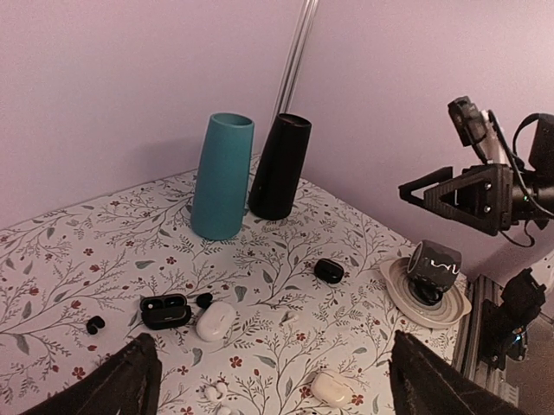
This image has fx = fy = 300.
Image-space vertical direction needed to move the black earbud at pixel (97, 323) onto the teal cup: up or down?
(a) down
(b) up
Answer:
b
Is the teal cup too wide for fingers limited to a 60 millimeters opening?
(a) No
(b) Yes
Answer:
b
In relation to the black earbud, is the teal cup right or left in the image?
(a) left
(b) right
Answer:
b
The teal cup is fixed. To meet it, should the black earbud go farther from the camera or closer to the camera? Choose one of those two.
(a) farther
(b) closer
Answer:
a
